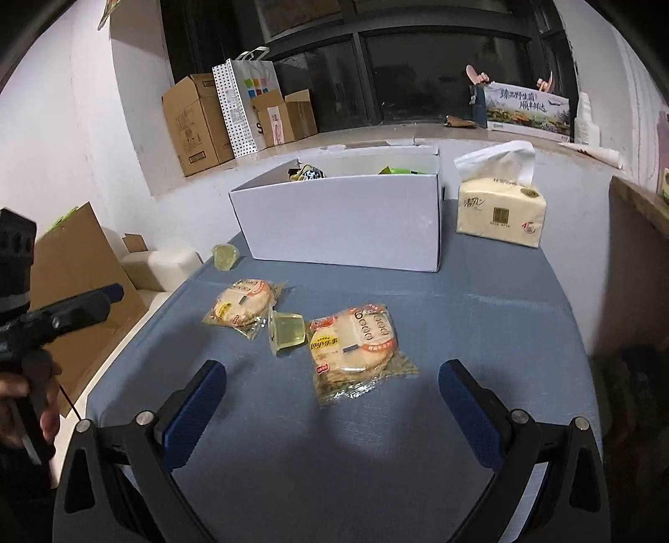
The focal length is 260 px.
Q: Depth to point (279, 221), please. (in cm)
A: About 34cm.
Q: What is the distance between the white box located at (347, 221) and the tissue pack located at (499, 213), measured point to point (cm)?
A: About 22cm.
Q: Which of the white box located at (347, 221) and the tipped cup located at (287, 332) is at the greater distance from the camera?
A: The white box.
Q: the depth at the tissue pack located at (499, 213) (cm)?
A: About 29cm.
